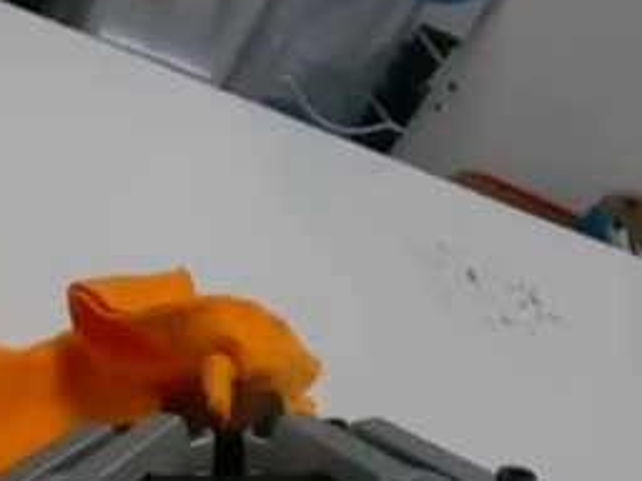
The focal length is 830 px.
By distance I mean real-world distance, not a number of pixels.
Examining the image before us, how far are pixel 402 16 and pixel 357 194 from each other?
1.441 meters

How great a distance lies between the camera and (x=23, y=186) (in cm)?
41.9

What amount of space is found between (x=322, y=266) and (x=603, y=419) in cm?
20.1

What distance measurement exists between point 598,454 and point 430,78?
4.531ft

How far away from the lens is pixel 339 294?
50.8 centimetres

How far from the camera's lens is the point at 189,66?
1.561 m

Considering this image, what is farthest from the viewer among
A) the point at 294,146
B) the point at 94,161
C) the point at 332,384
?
the point at 294,146

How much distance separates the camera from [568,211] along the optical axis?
241.5cm

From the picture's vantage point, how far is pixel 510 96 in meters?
2.180

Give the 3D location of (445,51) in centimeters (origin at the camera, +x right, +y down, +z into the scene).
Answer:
(26.4, -41.9, 189.2)

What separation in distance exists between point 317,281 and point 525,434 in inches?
5.64

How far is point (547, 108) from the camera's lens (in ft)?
7.307

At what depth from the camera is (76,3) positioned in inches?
59.03

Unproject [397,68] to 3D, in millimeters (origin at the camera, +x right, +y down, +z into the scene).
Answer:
(167, -397, 1960)

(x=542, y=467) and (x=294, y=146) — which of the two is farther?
(x=294, y=146)

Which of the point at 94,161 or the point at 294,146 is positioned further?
the point at 294,146

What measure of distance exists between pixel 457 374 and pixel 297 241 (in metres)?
0.123

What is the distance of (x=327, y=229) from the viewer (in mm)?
563

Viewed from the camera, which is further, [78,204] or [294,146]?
[294,146]

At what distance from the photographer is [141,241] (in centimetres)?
43.9

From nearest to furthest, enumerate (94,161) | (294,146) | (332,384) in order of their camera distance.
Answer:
1. (332,384)
2. (94,161)
3. (294,146)

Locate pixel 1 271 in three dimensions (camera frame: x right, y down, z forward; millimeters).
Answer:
(-147, 15, 362)

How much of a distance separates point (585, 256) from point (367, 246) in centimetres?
29.1
